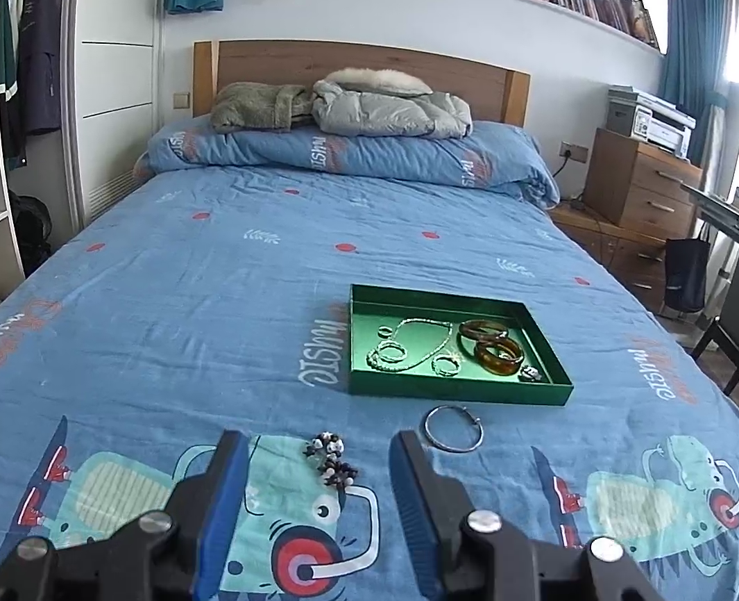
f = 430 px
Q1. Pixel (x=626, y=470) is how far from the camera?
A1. 43.2 centimetres

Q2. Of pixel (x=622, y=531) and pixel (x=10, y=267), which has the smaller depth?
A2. pixel (x=622, y=531)

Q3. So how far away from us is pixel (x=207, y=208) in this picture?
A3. 102.8 centimetres

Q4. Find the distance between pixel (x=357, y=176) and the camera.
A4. 147.5 centimetres

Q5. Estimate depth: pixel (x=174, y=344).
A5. 54.0 centimetres

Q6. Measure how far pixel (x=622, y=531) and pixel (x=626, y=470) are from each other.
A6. 9.2 centimetres

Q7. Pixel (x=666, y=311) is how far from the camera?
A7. 197.3 centimetres

